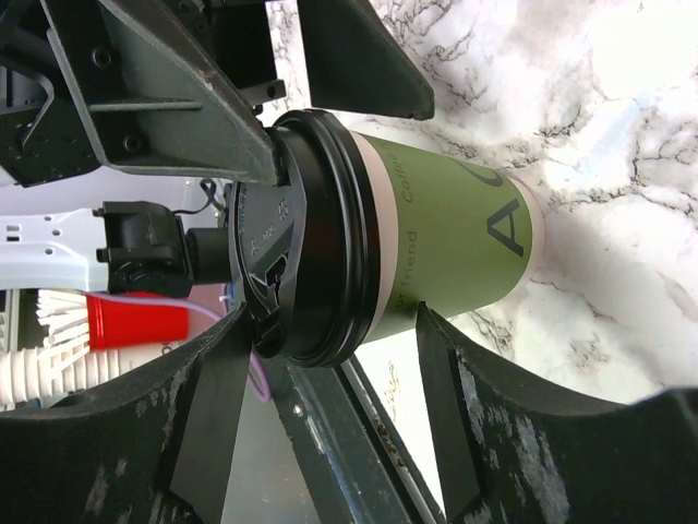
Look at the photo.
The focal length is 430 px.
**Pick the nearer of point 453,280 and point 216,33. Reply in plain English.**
Of point 453,280 and point 216,33, the one in front from the camera's view is point 453,280.

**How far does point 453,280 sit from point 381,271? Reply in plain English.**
The vector from point 381,271 to point 453,280 has a length of 3.9 cm.

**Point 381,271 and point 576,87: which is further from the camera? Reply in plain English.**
Comparing how far point 381,271 and point 576,87 are from the camera, the farther is point 576,87.

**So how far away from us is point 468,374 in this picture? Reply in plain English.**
The distance from the camera to point 468,374 comes out to 8.8 cm.

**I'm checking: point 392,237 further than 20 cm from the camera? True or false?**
False

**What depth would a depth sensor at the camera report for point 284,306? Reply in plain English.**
In this image, the depth of point 284,306 is roughly 12.6 cm.

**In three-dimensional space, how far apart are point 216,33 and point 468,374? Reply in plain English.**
The estimated distance from point 468,374 to point 216,33 is 19.0 cm.

